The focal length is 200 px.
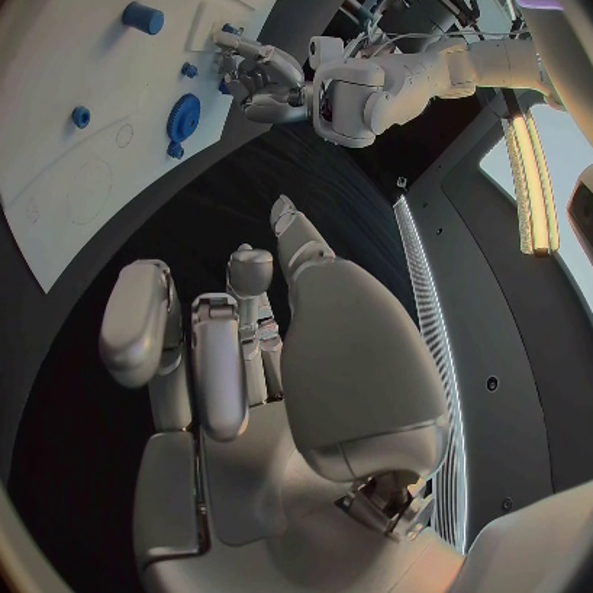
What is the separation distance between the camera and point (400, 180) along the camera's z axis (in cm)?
235.9

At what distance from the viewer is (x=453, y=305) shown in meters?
1.289

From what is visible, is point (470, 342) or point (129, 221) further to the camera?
point (470, 342)

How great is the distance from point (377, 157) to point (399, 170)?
35.7cm

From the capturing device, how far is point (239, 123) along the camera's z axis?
1.372 ft

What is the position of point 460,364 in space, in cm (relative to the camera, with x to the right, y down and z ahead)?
(114.4, 39.7, 106.0)

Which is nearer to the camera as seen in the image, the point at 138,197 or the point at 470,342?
the point at 138,197

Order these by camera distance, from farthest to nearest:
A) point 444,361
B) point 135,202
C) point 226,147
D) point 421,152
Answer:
point 421,152, point 444,361, point 226,147, point 135,202

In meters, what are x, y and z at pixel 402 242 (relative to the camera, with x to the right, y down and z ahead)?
(1.310, -0.522, 2.173)

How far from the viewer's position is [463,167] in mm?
1613

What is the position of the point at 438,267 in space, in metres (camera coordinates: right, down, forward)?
(1.341, -0.207, 1.552)

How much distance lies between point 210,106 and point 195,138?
53mm

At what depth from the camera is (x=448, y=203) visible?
1673mm

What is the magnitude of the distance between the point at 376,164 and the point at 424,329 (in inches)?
76.10

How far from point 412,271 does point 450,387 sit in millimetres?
1091

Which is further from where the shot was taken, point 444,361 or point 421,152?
point 421,152

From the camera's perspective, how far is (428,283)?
5.239ft

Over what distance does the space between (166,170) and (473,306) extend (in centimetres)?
179.1

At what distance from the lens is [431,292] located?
1532 mm

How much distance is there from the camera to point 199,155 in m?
0.339

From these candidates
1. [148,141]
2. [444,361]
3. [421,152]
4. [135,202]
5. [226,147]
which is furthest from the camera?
[421,152]

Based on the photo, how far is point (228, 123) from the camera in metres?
0.363

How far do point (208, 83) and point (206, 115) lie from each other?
59mm
